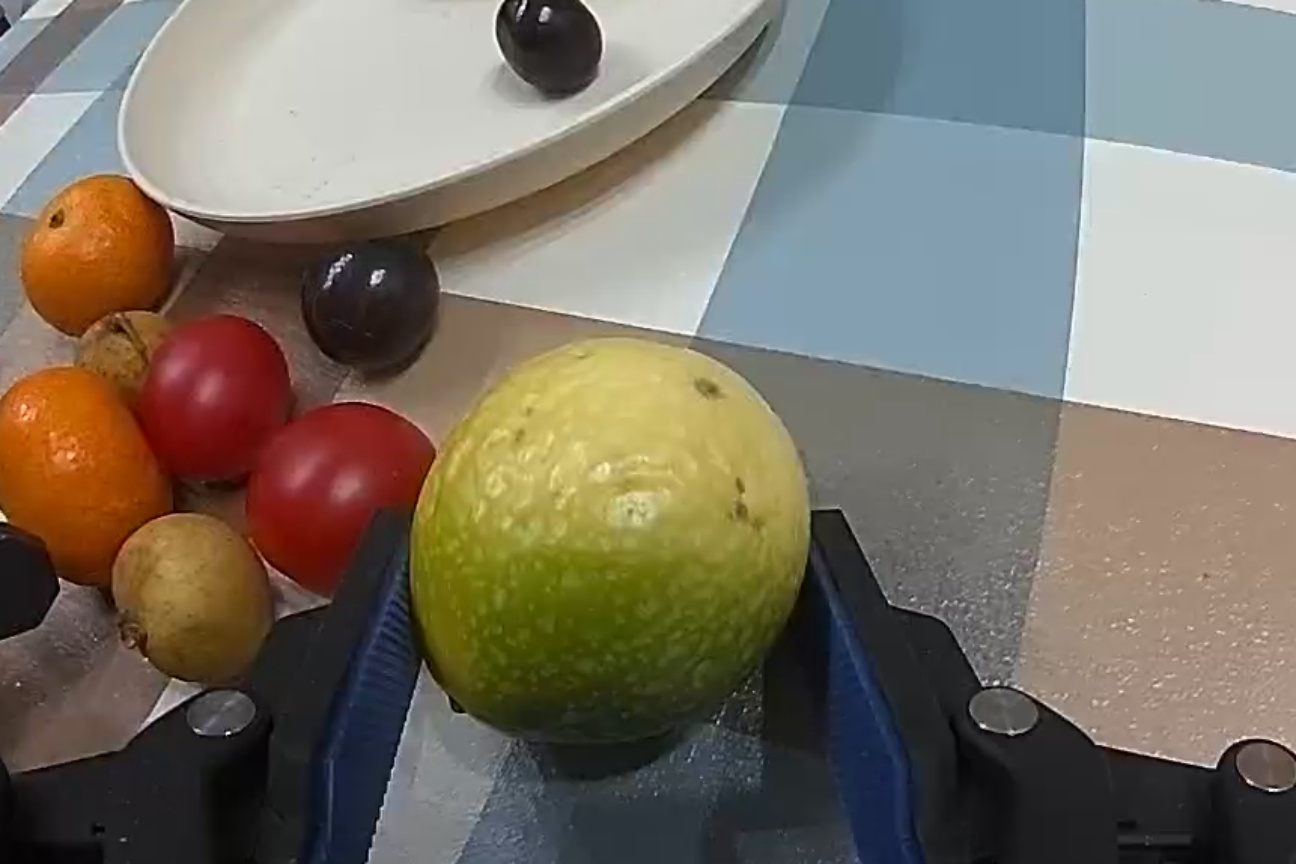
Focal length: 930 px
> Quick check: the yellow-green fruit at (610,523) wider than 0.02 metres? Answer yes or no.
Yes.
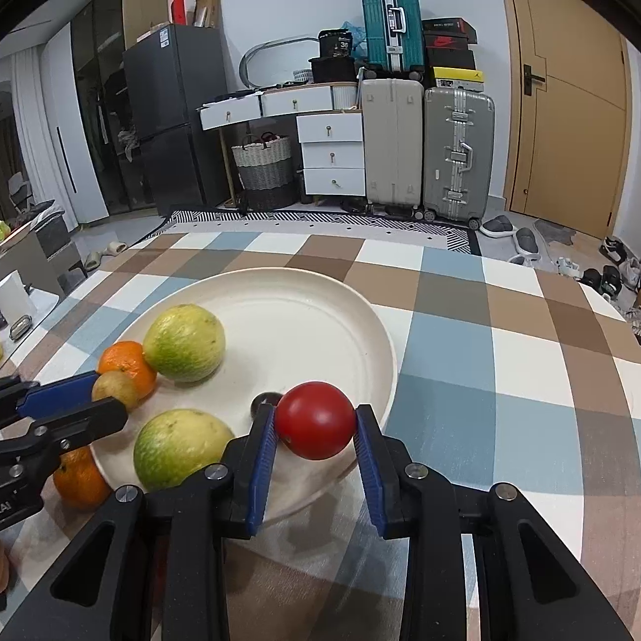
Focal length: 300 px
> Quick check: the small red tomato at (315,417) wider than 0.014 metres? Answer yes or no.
Yes.
